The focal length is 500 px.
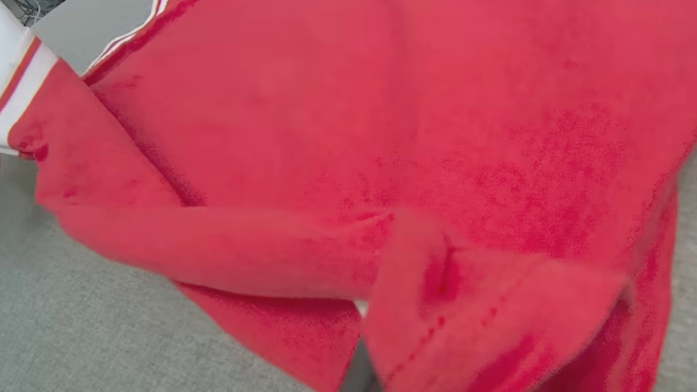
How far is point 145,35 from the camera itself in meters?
0.37

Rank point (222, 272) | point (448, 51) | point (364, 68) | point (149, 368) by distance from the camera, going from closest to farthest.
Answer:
point (222, 272) → point (149, 368) → point (448, 51) → point (364, 68)

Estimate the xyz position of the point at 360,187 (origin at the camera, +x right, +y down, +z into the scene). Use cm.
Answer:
(0.5, -0.3, 18.2)

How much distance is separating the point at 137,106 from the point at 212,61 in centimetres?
4.8

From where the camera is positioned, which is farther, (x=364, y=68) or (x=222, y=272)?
(x=364, y=68)

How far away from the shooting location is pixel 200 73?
0.29 m

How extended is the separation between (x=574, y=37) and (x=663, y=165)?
0.243ft

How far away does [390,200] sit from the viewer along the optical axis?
170 mm

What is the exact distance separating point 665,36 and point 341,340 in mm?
146

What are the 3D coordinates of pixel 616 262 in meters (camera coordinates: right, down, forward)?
(0.069, 0.017, 0.117)

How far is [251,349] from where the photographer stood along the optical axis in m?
0.17

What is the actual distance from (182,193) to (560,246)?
0.16 meters

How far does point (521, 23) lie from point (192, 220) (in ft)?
0.49

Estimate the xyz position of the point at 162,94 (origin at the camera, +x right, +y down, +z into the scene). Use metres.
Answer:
(-0.101, -0.056, 0.297)

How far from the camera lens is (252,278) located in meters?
0.15

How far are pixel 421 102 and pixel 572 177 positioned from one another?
0.238 feet

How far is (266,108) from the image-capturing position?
0.795 ft

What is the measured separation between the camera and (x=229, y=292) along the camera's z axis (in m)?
0.18

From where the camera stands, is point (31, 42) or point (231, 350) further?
point (31, 42)

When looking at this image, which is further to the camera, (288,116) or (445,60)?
(288,116)

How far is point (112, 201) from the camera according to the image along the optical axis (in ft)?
0.70

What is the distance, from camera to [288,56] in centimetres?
26.6

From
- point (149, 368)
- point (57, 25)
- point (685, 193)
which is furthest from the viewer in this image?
point (57, 25)
